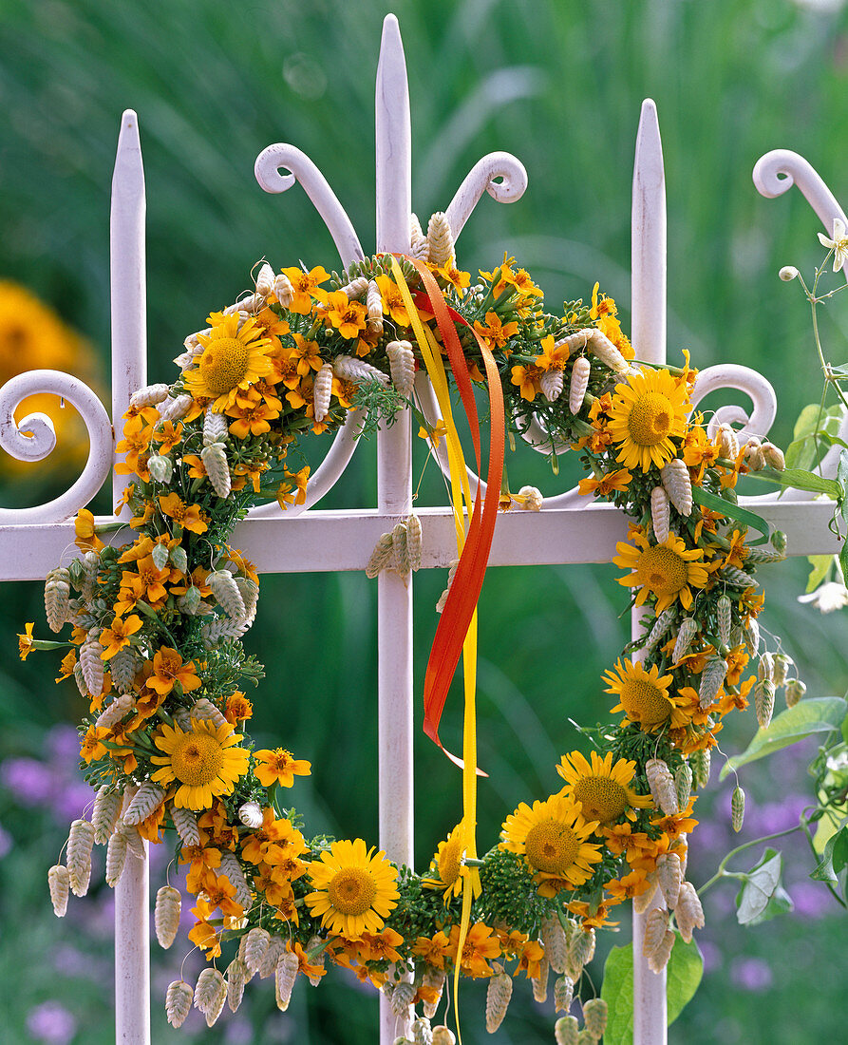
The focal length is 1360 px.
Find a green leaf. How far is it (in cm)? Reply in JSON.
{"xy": [682, 976], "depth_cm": 60.5}
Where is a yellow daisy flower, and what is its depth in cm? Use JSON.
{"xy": [648, 418], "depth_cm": 52.5}
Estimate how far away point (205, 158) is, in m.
0.757
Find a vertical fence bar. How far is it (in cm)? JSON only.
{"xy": [127, 278], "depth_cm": 53.4}
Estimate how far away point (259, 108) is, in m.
0.779
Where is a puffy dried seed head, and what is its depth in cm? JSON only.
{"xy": [80, 856], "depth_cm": 49.8}
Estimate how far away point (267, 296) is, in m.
0.515
